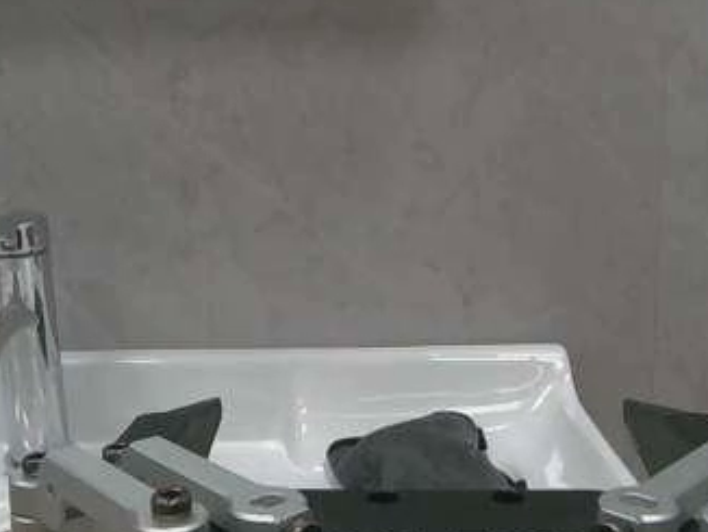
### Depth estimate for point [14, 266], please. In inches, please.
around 21.8 inches

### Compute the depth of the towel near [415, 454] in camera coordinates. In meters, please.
around 0.527 meters

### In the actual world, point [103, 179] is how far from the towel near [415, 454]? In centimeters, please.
around 30.5 centimeters

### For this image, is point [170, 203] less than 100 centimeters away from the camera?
yes

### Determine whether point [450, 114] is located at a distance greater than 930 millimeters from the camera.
no

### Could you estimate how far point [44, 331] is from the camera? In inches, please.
around 22.6 inches

